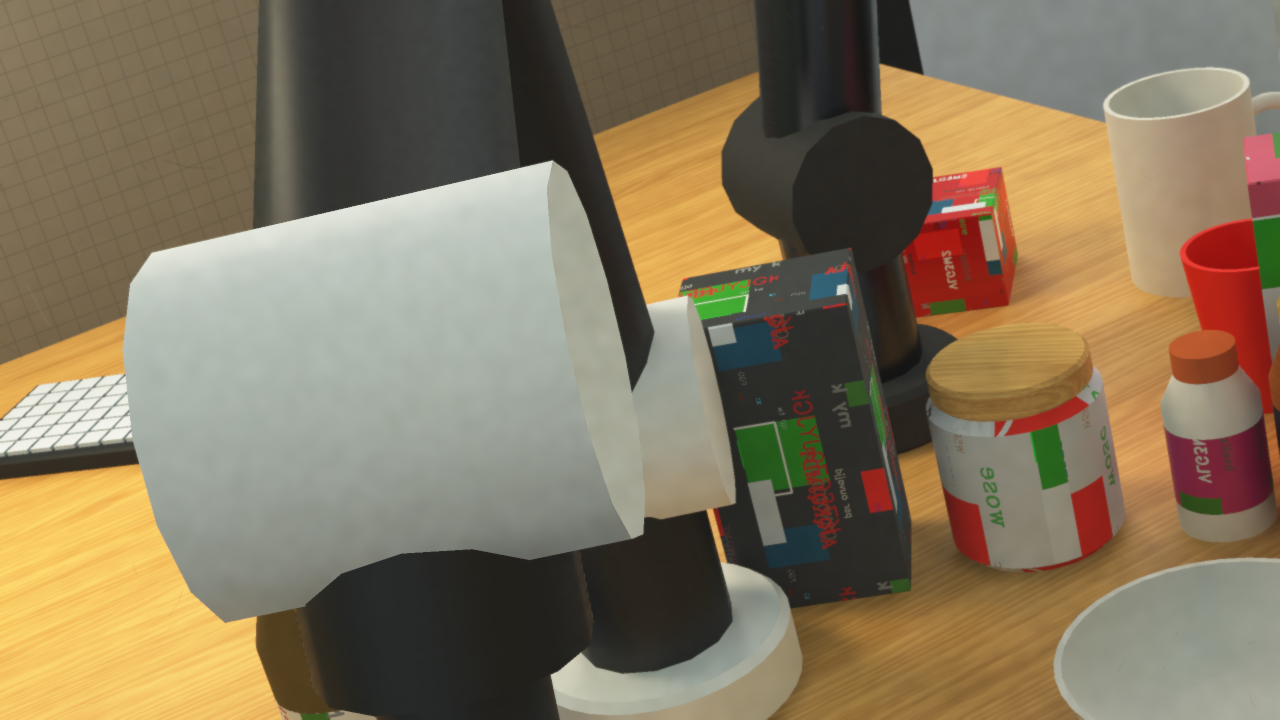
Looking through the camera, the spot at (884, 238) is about 1097 millimetres away.
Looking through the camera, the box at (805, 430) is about 973 millimetres away.
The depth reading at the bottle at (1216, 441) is 952 millimetres.
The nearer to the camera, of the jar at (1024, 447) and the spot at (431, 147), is the spot at (431, 147).
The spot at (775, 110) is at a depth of 1092 millimetres.
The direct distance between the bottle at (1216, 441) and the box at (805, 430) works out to 188 millimetres.
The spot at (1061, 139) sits 1520 millimetres from the camera.
